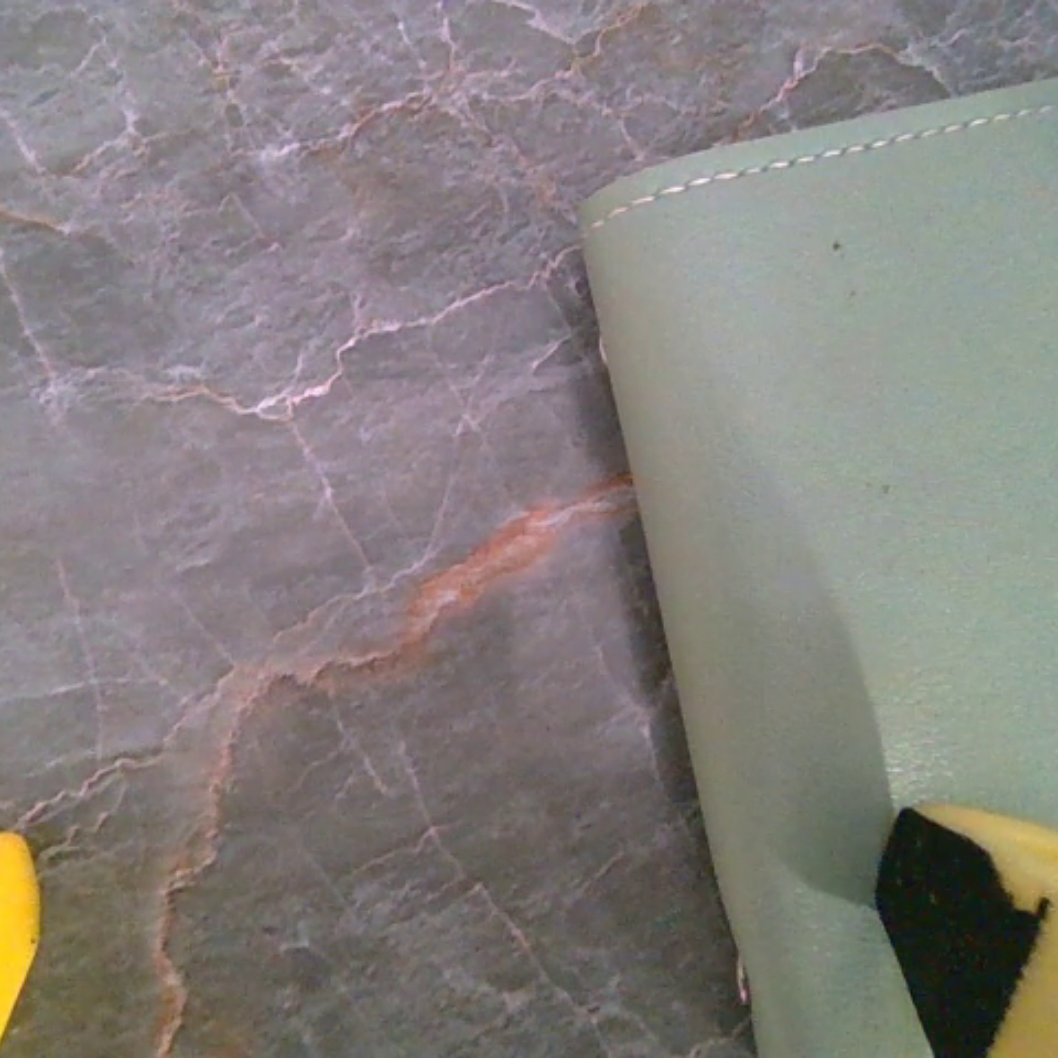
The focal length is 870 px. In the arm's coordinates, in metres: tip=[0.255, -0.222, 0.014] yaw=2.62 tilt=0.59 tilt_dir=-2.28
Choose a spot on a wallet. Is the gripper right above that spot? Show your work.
Wallet: pixel (882, 325)
Spot straight below the gripper: (452, 838)
Gap right in the picture ≈ 0.045 m
Gap up in the picture ≈ 0.056 m
Picture right, in the arm's axes = (cos(yaw), sin(yaw)) = (cos(2.62), sin(2.62)) = (-0.867, 0.498)
Picture up, in the arm's axes = (-sin(yaw), cos(yaw)) = (-0.498, -0.867)
Move = gap right × picture right + gap up × picture up = 0.045 × (-0.867, 0.498) + 0.056 × (-0.498, -0.867) = (-0.067, -0.026) m
Goal = tip + move = (0.255, -0.222) + (-0.067, -0.026) = (0.188, -0.248) m
Length of the move = √((-0.067)² + (-0.026)²) = 0.072 m
Lined up (within 0.02 m)? 0.072 ≥ 0.02, so no
